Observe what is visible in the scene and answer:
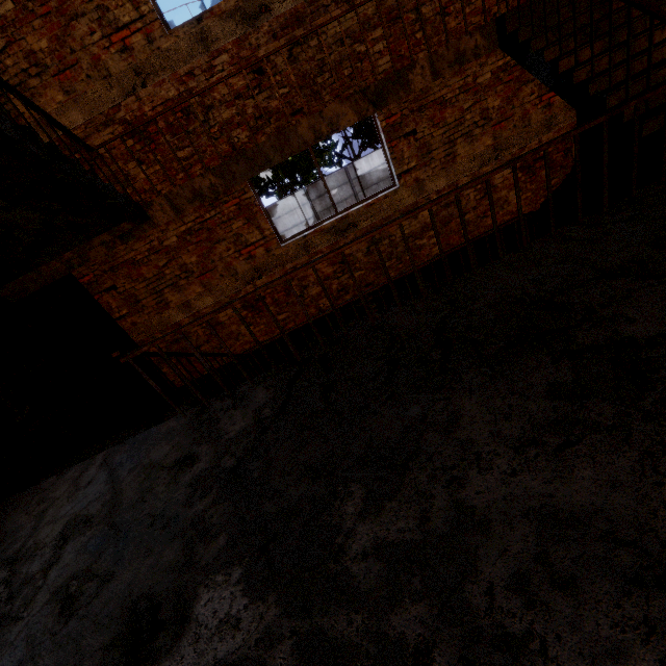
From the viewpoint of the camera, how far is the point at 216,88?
17.5 feet

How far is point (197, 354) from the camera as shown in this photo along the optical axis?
116 inches

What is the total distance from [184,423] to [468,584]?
268cm

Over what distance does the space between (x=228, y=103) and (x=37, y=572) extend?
630cm

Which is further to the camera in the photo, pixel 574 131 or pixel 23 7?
pixel 23 7

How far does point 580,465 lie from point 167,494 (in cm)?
262

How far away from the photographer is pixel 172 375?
7.59m

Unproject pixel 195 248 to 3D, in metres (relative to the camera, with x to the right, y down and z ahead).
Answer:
(-2.65, -1.63, 6.41)

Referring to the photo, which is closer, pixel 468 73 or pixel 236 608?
pixel 236 608

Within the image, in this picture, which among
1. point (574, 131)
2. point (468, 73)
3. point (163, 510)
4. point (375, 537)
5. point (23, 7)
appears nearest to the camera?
point (375, 537)

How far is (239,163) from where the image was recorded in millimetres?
4500

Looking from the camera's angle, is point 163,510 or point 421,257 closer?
point 163,510

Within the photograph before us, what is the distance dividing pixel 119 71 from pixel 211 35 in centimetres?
150

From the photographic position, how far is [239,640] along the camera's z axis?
1517 mm

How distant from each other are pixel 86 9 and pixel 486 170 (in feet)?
22.9

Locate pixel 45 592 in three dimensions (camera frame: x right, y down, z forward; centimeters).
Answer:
(-192, 173, 222)

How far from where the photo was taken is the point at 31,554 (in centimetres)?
259

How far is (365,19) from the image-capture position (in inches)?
207

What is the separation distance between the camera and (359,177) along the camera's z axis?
847 inches

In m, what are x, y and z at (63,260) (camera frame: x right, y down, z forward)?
(-3.63, -0.97, 4.49)

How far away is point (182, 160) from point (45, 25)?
2.26 metres

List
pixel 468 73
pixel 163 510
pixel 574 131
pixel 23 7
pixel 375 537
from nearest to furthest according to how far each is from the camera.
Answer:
pixel 375 537 → pixel 163 510 → pixel 574 131 → pixel 23 7 → pixel 468 73

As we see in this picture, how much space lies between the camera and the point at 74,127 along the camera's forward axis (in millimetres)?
5254
